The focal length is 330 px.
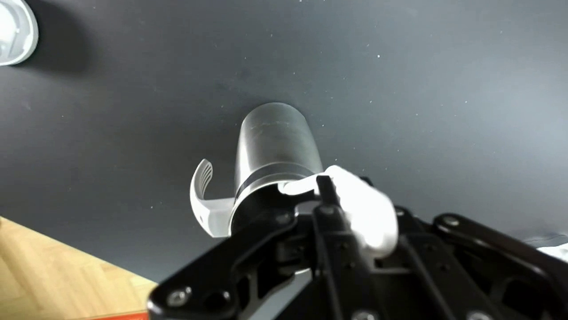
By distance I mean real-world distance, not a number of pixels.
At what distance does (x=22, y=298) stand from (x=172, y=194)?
59.56 inches

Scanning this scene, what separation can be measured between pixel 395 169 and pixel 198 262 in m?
0.441

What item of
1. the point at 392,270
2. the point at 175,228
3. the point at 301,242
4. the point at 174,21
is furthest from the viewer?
the point at 175,228

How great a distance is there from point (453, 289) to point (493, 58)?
1.522 feet

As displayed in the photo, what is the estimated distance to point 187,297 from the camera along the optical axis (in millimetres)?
83

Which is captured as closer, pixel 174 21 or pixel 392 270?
pixel 392 270

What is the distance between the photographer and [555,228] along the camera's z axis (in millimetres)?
559

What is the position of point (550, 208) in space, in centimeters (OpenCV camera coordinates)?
(44.2, 7.8, 54.3)

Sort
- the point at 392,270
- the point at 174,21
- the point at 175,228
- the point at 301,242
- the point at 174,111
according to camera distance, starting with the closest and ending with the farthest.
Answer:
1. the point at 392,270
2. the point at 301,242
3. the point at 174,21
4. the point at 174,111
5. the point at 175,228

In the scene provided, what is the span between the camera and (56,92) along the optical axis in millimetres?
418

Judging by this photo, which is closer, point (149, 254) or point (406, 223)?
point (406, 223)

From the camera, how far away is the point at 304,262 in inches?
4.89

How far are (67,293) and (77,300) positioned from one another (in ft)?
0.193

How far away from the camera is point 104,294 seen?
1476mm

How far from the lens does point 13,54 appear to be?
380mm

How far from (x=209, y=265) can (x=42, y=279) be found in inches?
69.17

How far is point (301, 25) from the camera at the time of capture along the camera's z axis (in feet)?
1.334

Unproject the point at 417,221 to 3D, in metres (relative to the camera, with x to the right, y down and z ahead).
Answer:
(0.050, 0.023, 0.124)

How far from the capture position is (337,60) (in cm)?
42.6

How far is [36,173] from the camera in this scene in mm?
457

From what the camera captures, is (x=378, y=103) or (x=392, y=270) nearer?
(x=392, y=270)

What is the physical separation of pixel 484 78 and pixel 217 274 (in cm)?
48.4

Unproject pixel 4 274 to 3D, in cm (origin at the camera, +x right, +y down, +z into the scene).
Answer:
(-121.5, 48.9, 140.8)
